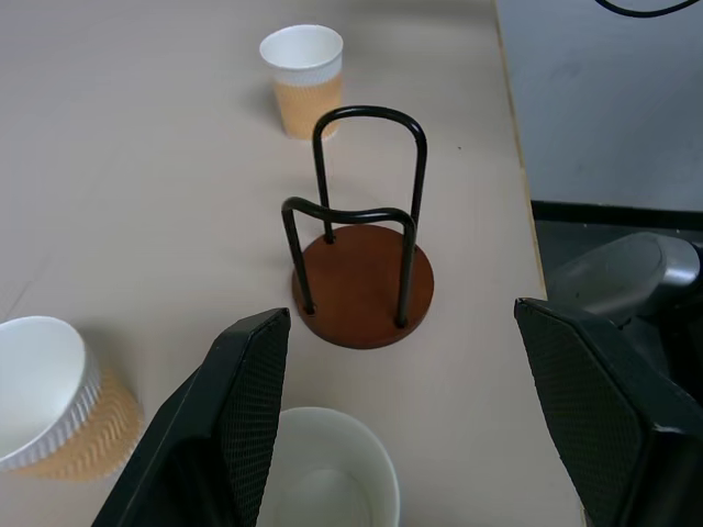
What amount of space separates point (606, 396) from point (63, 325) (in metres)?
0.225

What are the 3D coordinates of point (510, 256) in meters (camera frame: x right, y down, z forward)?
(0.120, -0.007, 0.327)

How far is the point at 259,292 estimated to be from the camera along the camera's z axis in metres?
0.307

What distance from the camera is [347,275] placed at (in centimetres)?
30.5

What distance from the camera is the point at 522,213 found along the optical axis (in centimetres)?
35.4

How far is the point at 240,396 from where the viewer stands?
6.9cm

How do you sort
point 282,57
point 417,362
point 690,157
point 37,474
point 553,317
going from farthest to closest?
point 690,157 → point 282,57 → point 417,362 → point 37,474 → point 553,317

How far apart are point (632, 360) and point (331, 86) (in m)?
0.347

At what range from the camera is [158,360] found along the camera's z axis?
0.281 m

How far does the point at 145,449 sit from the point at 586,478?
72mm

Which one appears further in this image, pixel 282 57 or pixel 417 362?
pixel 282 57

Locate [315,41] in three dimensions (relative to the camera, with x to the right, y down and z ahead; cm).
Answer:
(-3.1, -19.8, 37.8)

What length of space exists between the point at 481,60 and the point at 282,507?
464 millimetres

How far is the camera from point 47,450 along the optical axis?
0.187 meters

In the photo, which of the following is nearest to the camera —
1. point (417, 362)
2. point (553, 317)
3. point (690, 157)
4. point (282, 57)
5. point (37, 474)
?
point (553, 317)

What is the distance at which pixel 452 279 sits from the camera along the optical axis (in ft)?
1.028

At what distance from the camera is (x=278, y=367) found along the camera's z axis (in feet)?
0.308

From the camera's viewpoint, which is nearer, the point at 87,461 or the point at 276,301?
the point at 87,461

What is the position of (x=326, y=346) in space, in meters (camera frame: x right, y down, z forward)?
(-0.016, 0.054, 0.286)

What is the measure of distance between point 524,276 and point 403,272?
0.127m

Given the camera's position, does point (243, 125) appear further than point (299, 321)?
Yes

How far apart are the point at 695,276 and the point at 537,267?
0.608 ft

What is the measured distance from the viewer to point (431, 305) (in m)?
0.301
